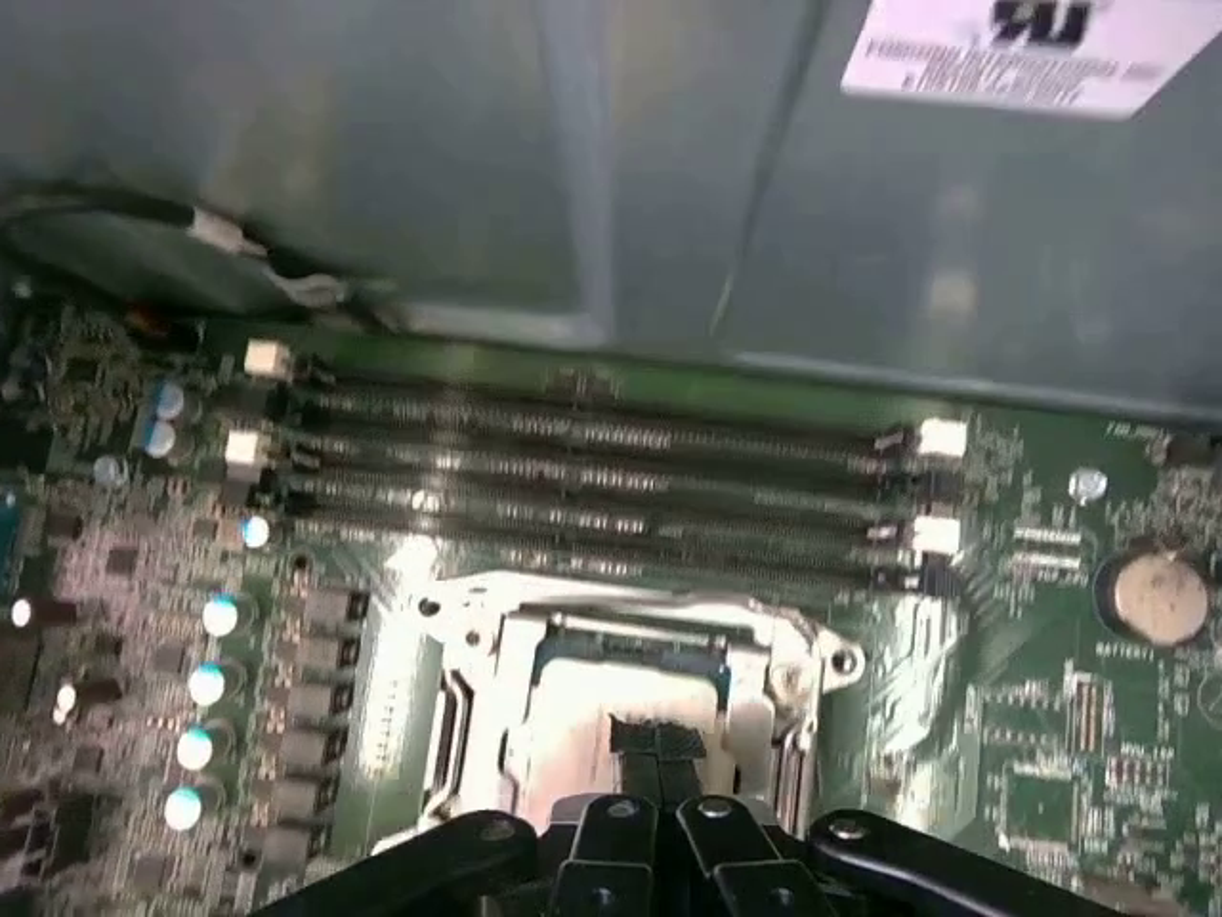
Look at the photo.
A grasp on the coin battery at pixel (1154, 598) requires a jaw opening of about 2.1 cm.
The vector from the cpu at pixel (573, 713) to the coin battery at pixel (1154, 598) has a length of 13.0 cm.
